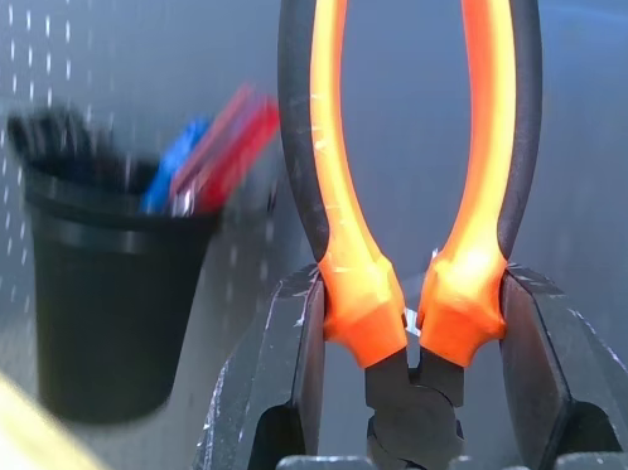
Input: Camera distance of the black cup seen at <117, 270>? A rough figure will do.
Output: The camera is 203 millimetres from the black cup seen at <117, 270>.
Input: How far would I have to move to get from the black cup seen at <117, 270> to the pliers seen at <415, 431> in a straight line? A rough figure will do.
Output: Just about 149 millimetres.
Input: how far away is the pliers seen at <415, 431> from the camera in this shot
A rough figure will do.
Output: Roughly 113 millimetres from the viewpoint.
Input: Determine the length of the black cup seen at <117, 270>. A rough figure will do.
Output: Around 130 millimetres, longest side.
